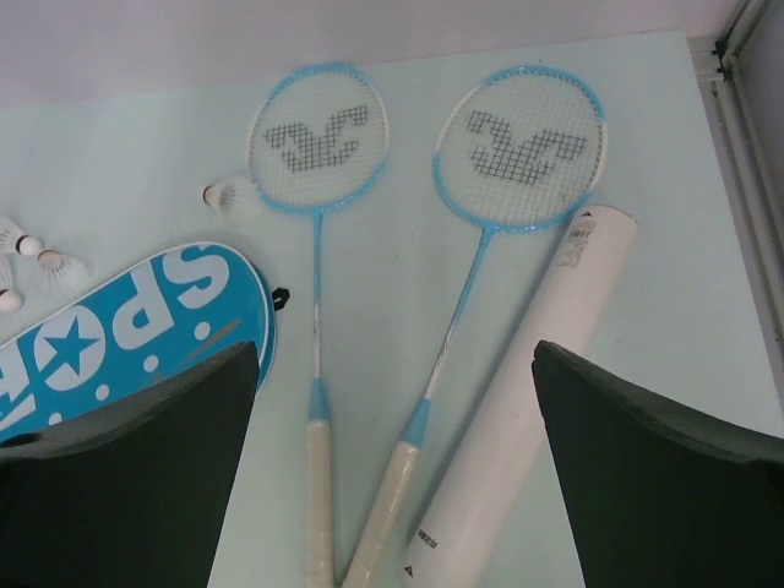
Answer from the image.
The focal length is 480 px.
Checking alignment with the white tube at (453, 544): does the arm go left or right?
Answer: Should be right.
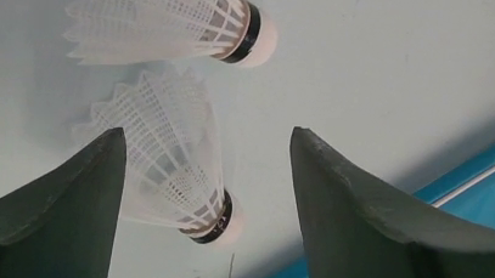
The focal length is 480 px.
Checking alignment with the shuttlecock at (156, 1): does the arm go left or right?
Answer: Should be left.
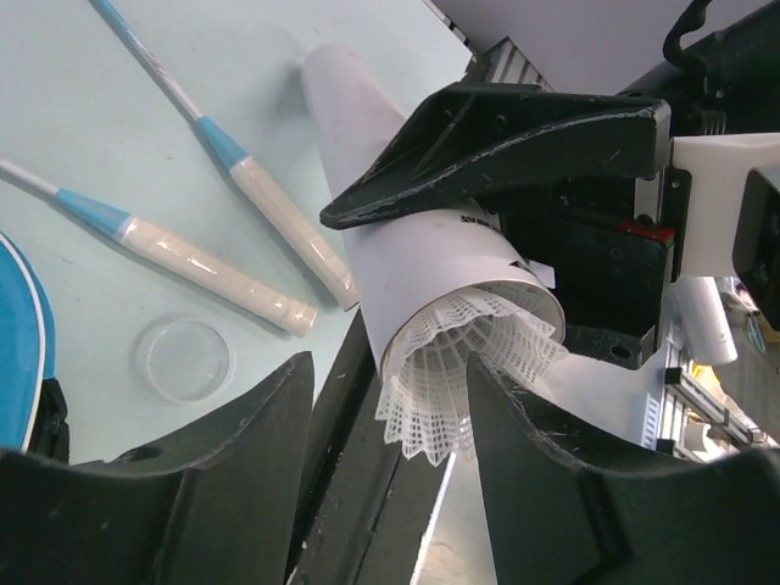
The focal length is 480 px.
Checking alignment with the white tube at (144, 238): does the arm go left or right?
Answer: Should be left.
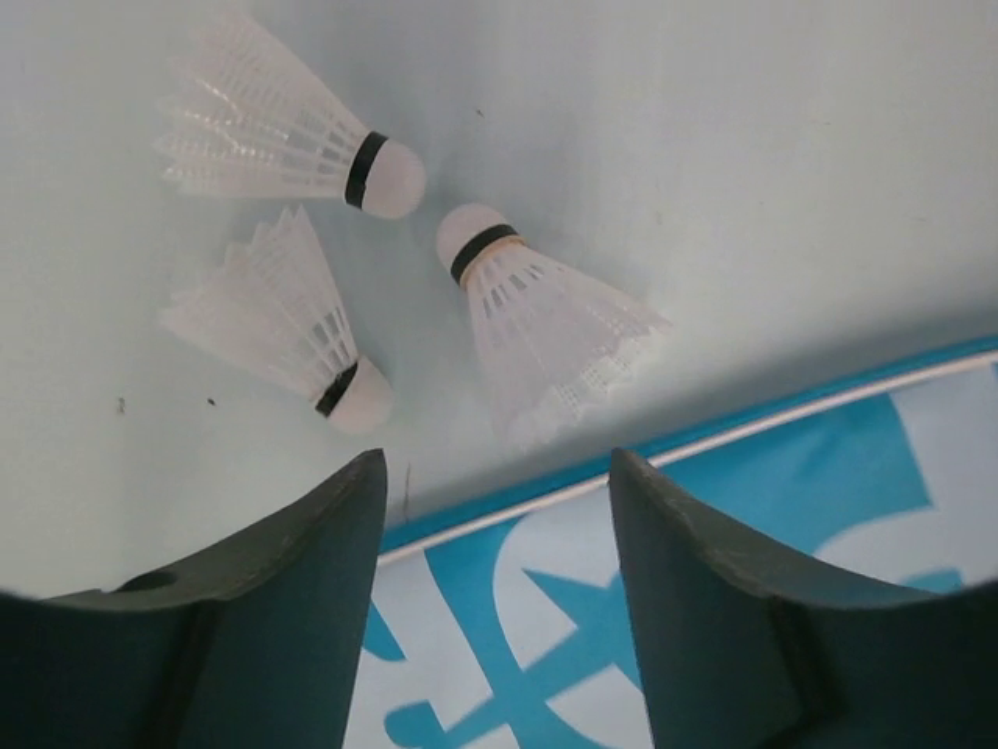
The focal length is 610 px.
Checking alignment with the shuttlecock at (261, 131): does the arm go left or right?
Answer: Should be left.
